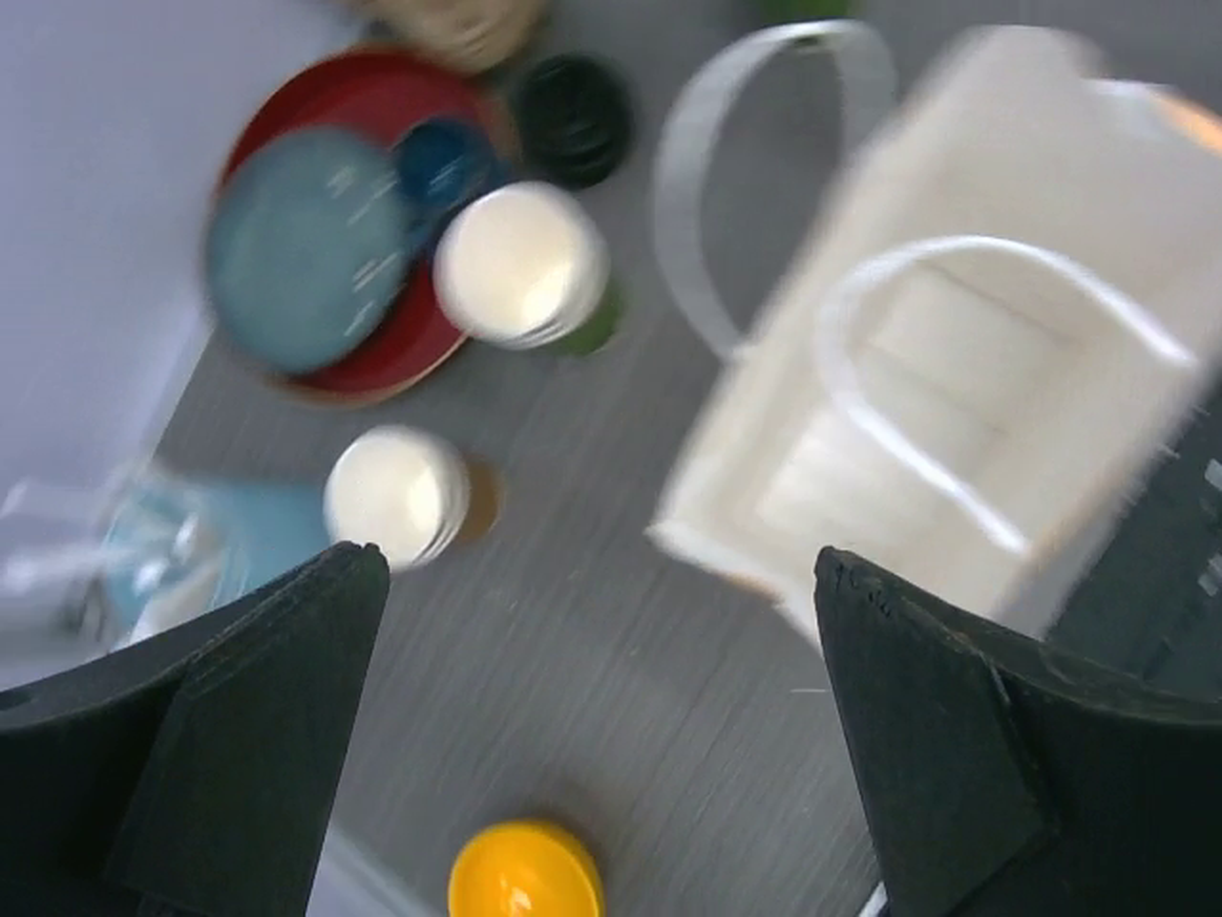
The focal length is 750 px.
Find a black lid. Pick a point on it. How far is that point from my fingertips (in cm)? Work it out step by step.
Where the fingertips would meet: at (595, 554), depth: about 14.9 cm
Black lid: at (575, 109), depth: about 53.9 cm
Forward = object depth - fingertip depth = 53.9 - 14.9 = 39.0 cm
Right of the fingertips: about -2.3 cm
Down from the fingertips: about -27.3 cm
Distance = sqrt(forward^2 + right^2 + down^2) = sqrt(39.0^2 + (-2.3)^2 + (-27.3)^2) = 47.7 cm
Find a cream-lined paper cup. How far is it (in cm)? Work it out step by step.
Location: (405, 495)
Edges: (336, 462), (478, 536)
Apparent size = sqrt((478 - 336)^2 + (536 - 462)^2) = 160 px
Real size: about 11.3 cm
Depth = focal length * real size / apparent size = 750 * 11.3 / 160 = 53.0 cm
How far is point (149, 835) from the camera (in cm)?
7.4
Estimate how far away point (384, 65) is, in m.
0.63
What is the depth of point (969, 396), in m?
0.49
